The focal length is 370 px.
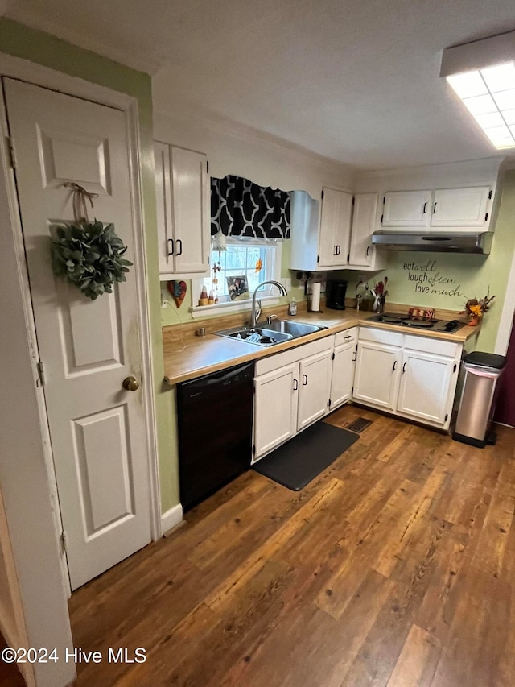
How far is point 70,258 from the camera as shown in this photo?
1.36m

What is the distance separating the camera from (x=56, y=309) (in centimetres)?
144

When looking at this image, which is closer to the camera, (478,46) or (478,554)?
(478,46)

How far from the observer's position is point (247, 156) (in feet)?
8.21

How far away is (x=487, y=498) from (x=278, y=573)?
5.04 feet

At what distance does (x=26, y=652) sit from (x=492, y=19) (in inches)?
104

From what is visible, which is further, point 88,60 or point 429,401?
point 429,401

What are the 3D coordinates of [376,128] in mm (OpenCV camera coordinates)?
(729, -1320, 2260)

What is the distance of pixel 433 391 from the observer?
10.4ft

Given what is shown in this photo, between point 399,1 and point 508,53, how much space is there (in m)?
0.47

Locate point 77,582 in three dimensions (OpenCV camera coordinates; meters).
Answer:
(-0.85, 1.13, 1.74)

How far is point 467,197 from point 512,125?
3.32 ft

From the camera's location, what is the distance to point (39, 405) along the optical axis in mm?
1435

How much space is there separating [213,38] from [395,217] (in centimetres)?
256

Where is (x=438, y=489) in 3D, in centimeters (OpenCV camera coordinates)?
(125, 100, 253)

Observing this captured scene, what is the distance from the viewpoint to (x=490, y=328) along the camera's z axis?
3363 mm

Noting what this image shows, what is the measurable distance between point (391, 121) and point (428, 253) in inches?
68.6

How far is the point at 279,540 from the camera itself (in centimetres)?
207

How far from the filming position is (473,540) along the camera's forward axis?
211 cm

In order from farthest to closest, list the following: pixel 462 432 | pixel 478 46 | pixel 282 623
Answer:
1. pixel 462 432
2. pixel 282 623
3. pixel 478 46

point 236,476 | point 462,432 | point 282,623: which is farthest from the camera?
point 462,432

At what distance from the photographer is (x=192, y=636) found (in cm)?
155
